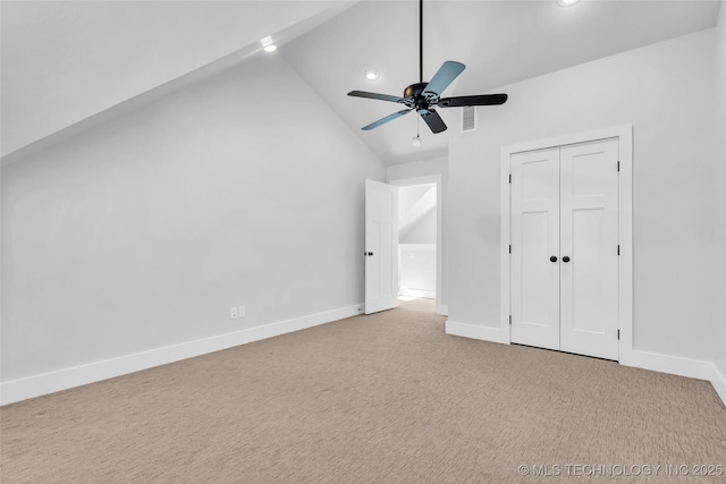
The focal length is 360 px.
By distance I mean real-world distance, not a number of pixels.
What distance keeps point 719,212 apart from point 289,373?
3.41 metres

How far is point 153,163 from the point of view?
316 centimetres

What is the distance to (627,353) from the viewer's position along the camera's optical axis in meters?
3.10

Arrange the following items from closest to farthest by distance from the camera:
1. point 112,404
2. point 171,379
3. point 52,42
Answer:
point 52,42
point 112,404
point 171,379

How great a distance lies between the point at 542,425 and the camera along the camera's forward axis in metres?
2.07

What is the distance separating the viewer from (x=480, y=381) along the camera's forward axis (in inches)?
108

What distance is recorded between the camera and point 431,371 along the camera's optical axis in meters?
2.98

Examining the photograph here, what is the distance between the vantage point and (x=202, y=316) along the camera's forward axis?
3.50 metres

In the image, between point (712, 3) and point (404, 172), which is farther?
point (404, 172)

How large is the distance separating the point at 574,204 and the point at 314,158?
3031mm

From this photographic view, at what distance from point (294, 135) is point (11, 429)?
357 centimetres

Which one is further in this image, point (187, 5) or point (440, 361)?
point (440, 361)

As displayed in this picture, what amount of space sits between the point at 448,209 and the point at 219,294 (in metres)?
2.68

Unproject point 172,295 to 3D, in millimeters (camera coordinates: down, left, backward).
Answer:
(489, 1744, -3285)

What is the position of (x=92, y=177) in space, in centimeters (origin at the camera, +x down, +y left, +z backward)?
(-51, 212, -280)

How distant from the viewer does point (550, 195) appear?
3.55 metres

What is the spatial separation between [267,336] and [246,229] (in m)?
1.23

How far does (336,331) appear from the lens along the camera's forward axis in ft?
14.1

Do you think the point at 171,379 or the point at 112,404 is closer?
the point at 112,404

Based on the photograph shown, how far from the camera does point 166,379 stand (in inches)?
112

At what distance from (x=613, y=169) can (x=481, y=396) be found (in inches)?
92.4

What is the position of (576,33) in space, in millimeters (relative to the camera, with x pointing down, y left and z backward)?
(-1798, -1842, -3084)

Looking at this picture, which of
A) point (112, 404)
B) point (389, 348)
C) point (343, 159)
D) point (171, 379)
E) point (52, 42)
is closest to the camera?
point (52, 42)
